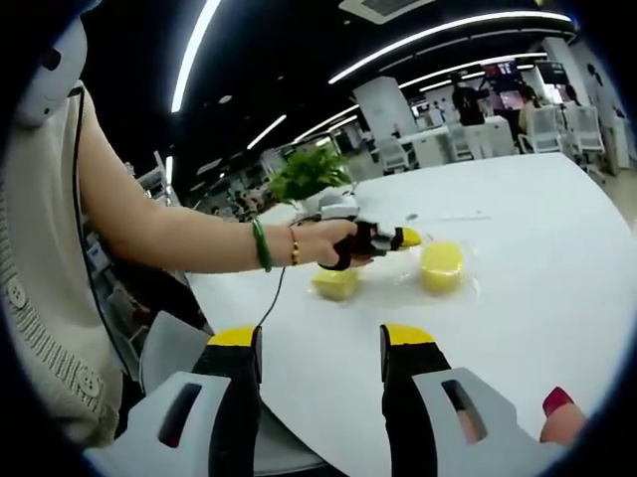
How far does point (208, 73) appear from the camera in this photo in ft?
6.558

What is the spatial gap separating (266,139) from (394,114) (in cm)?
349.3

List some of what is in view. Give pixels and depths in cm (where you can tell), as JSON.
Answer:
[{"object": "potted plant", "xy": [311, 174], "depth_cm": 84.9}, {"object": "green bracelet", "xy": [261, 243]}, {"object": "white table", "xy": [537, 238]}]

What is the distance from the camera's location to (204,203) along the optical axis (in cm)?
537.2

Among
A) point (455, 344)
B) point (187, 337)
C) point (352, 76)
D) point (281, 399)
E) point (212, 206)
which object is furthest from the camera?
point (212, 206)

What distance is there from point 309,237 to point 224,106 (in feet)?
13.552

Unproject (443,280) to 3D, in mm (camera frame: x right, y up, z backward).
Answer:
(209, -78, -309)

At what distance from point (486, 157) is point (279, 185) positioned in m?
2.657

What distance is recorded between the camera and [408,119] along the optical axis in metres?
4.595

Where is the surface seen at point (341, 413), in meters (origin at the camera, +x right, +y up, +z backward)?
(0.027, -0.228, -0.194)

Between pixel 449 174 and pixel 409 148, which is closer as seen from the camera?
pixel 449 174

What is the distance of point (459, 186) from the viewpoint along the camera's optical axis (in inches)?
24.66

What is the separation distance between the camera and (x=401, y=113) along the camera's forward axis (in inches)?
180.33

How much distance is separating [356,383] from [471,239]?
1.194 ft

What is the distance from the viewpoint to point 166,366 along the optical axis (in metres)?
0.246

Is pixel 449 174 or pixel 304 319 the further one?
pixel 449 174

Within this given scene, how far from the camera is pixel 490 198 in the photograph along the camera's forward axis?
0.461 metres

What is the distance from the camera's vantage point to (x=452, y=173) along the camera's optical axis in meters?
0.773
